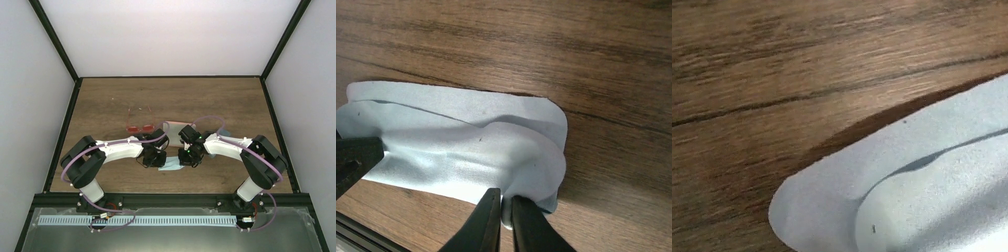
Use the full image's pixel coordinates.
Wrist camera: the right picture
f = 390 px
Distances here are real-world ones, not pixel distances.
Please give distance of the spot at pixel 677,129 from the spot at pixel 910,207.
Approx. 5.0 centimetres.

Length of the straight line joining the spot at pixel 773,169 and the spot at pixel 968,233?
Approx. 4.7 centimetres.

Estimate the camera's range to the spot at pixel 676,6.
Approx. 6.6 centimetres.

